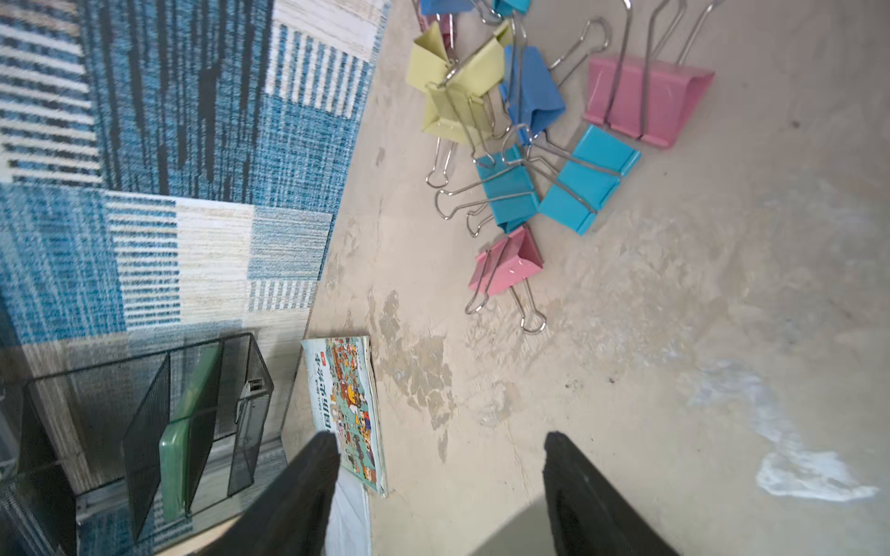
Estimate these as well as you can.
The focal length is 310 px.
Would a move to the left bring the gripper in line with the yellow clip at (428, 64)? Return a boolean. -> True
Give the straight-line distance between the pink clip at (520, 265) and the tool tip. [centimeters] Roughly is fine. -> Looks like 14 cm.
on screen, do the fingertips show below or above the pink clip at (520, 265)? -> The fingertips appear below the pink clip at (520, 265) in the image.
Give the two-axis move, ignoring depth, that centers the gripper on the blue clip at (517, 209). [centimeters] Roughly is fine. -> Move 5 cm to the right and 3 cm up to align with the blue clip at (517, 209).
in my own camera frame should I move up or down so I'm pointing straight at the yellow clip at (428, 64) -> It's up.
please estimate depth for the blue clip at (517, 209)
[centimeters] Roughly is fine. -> Roughly 22 cm.
